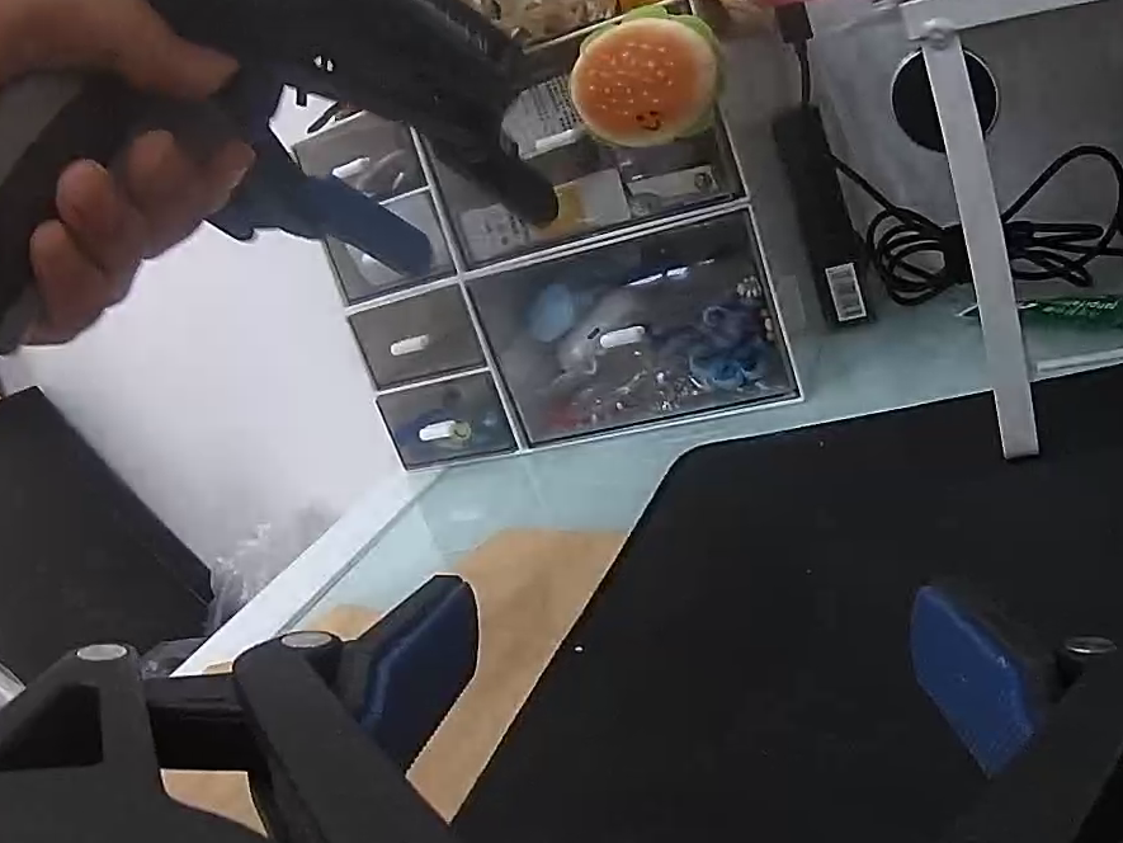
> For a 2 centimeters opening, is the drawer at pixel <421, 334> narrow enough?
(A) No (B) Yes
A
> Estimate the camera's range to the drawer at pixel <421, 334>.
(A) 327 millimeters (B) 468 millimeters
B
